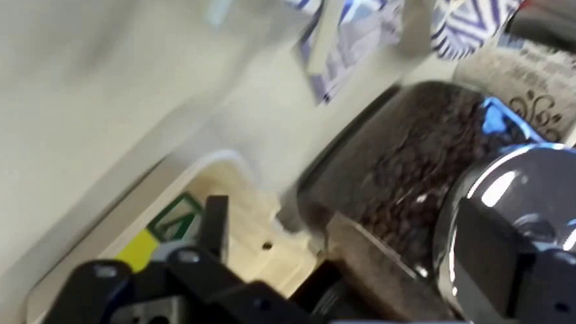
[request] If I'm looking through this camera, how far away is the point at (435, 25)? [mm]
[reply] I'd estimate 298 millimeters.
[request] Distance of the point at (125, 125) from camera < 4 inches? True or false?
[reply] False.
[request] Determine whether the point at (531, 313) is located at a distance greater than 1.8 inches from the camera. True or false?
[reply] True.
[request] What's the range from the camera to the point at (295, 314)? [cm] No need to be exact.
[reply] It's roughly 9 centimeters from the lens.
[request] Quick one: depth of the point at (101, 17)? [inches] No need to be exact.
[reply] That's 7 inches.
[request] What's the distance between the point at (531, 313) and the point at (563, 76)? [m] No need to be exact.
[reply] Looks like 0.38 meters.
